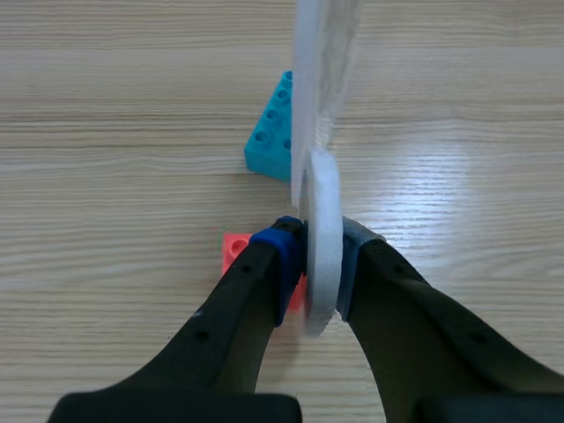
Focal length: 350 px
Guess how far pixel column 3, row 210 is from the lens. In inches, please.
Answer: 7.8 in or so.
Guess how far pixel column 222, row 217 is from the lens. In inches, please.
Answer: 7.7 in or so.
Guess how far pixel column 530, row 139 is from the lens. In inches, please.
Answer: 8.5 in or so.
Guess how far the turquoise studded brick at column 269, row 133 is from the lens. In inches, please.
Answer: 7.4 in or so.
Guess how far pixel column 29, row 361 is from the lens. In inches, please.
Answer: 6.5 in or so.
Guess how far pixel column 59, row 339 is from the lens. In inches, please.
Answer: 6.6 in or so.
For this image, determine the depth of pixel column 404, row 137. In inches, please.
Answer: 8.6 in.
